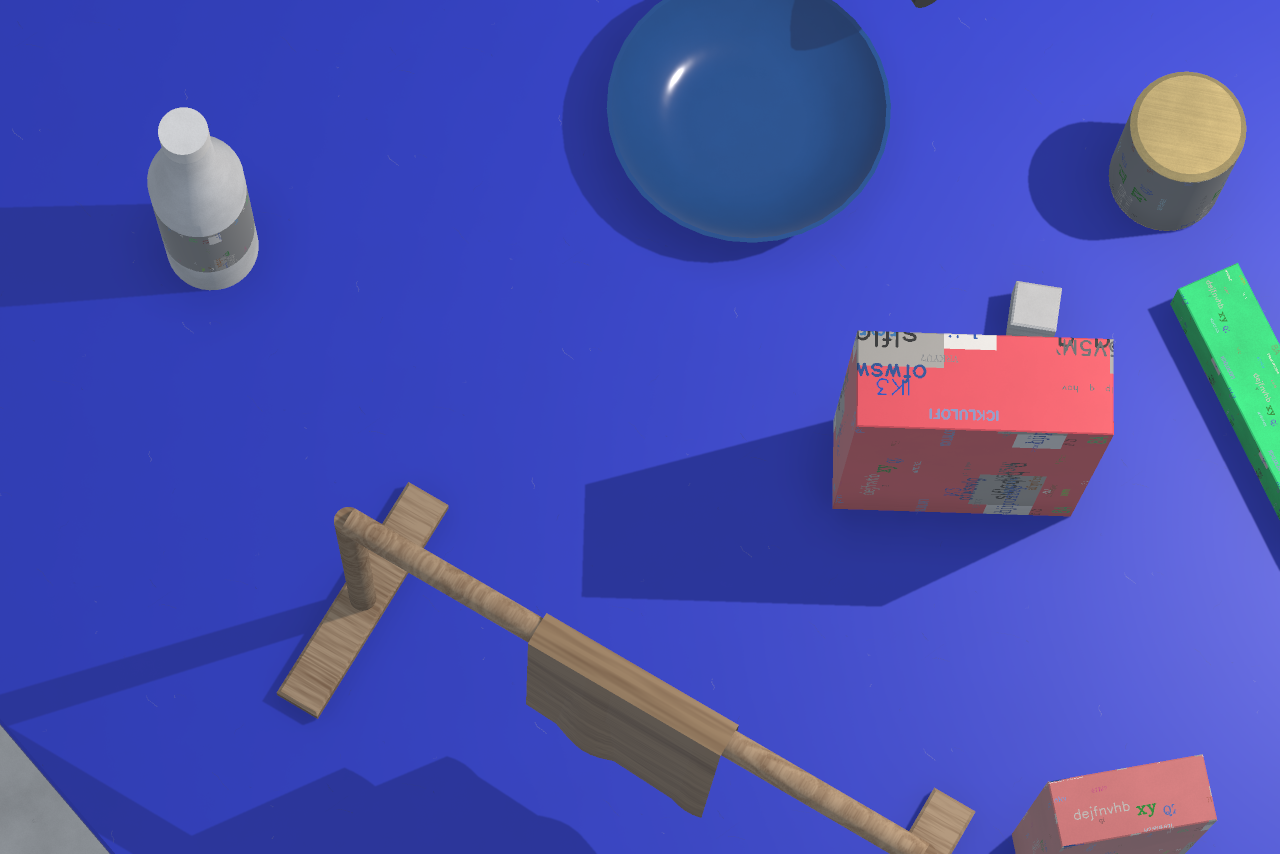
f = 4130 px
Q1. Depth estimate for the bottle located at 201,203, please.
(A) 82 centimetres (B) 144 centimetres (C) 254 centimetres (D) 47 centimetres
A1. C

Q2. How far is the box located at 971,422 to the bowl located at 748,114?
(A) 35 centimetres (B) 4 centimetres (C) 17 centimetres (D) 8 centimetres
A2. A

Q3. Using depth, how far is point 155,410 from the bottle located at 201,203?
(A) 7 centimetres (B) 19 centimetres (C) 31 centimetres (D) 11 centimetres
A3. B

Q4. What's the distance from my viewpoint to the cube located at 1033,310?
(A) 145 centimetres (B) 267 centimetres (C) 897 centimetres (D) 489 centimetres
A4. B

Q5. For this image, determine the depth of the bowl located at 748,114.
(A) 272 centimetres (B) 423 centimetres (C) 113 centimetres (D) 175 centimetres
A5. A

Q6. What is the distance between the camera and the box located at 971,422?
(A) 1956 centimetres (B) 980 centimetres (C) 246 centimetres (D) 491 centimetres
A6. C

